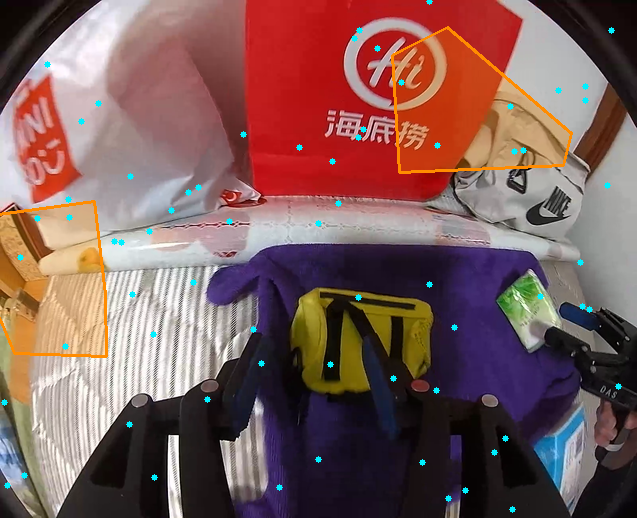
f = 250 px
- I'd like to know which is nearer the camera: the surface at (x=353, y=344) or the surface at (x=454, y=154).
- The surface at (x=353, y=344).
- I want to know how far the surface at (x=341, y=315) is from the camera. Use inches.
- About 6.6 inches.
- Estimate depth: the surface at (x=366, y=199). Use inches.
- About 10.1 inches.
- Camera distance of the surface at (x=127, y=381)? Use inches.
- About 5.6 inches.
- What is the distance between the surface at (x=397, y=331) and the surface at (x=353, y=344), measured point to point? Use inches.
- About 1.4 inches.
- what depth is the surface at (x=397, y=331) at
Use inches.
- About 6.7 inches.
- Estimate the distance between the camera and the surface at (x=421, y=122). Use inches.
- About 6.8 inches.
